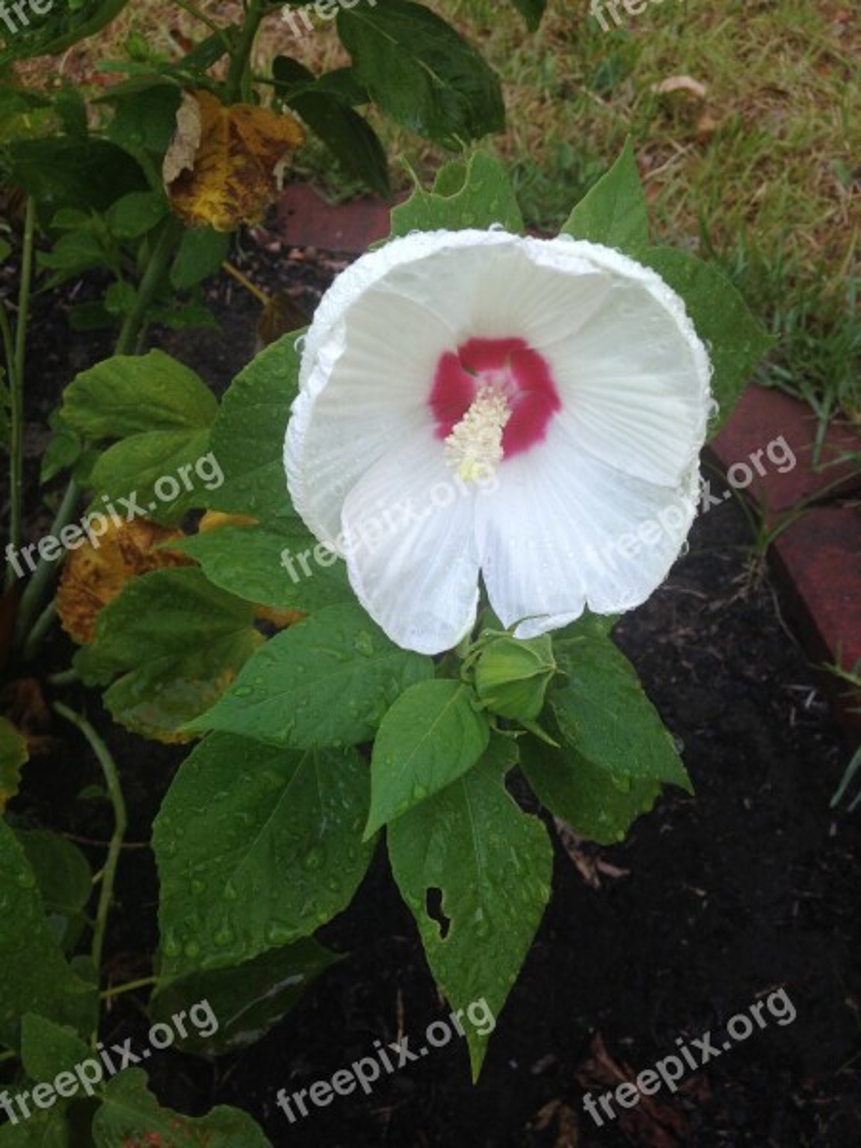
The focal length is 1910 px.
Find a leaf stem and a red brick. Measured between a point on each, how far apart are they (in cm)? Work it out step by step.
Leaf stem: at (117, 825), depth ≈ 113.0 cm
Red brick: at (331, 220), depth ≈ 151.7 cm
Difference in the image plane ≈ 44.2 cm
Depth difference = 151.7 - 113.0 = 38.7 cm
Total distance = sqrt(difference in the image plane^2 + depth difference^2) = sqrt(44.2^2 + 38.7^2) = 58.7 cm
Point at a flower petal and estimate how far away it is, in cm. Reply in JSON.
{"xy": [360, 402], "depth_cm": 83.0}
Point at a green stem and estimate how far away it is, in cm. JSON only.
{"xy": [73, 490], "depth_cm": 118.9}
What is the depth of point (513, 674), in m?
0.816
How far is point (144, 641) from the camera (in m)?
1.020
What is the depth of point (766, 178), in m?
1.572
